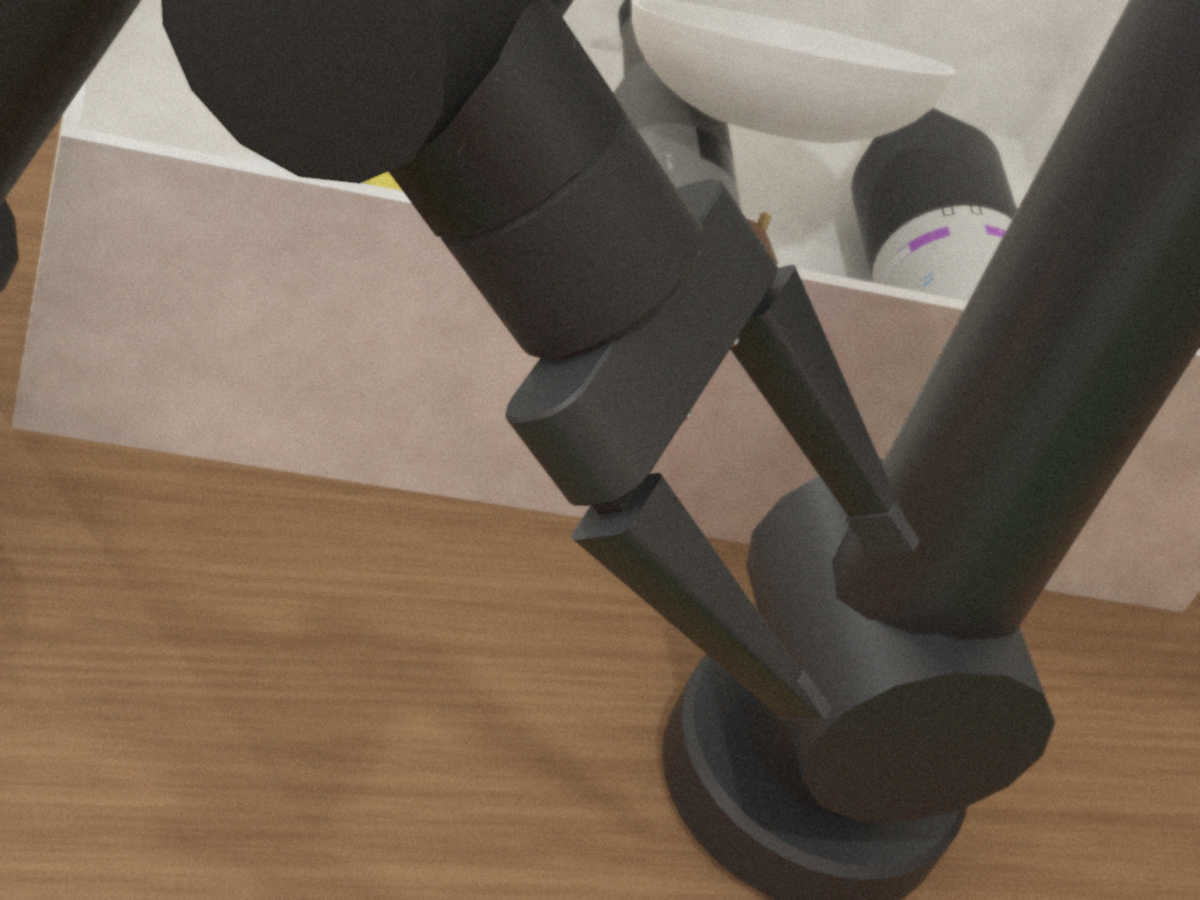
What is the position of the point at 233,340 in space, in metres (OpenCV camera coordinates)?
(-0.160, -0.048, 0.941)

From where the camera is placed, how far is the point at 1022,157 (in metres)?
1.383

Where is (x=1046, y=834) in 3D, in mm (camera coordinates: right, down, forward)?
(206, 177, 991)

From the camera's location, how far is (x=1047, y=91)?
1.368m

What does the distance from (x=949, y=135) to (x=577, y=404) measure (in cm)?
65.6

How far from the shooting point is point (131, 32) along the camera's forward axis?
1.191 m

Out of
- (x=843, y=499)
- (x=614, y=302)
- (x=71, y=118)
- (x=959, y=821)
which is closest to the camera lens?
(x=614, y=302)

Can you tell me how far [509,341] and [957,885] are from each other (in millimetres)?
312

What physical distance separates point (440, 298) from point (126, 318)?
0.444 feet

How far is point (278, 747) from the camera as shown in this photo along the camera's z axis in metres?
0.894

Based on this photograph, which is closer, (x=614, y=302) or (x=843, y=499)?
(x=614, y=302)

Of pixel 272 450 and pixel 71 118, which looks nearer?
pixel 71 118

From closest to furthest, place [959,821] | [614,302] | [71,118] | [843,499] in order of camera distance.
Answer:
[614,302] < [843,499] < [71,118] < [959,821]

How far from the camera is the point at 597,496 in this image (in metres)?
0.622

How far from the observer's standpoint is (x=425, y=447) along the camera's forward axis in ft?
3.275

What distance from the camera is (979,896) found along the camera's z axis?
3.127 feet

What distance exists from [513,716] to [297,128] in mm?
421

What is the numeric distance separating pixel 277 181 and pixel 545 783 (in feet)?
0.914

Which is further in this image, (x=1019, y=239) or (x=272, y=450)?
(x=272, y=450)

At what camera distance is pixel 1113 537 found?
108.1 centimetres

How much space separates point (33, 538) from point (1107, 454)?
0.458m

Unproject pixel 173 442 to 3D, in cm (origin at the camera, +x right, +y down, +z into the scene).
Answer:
(-19.5, -0.3, 98.4)

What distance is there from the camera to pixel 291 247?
2.971 feet
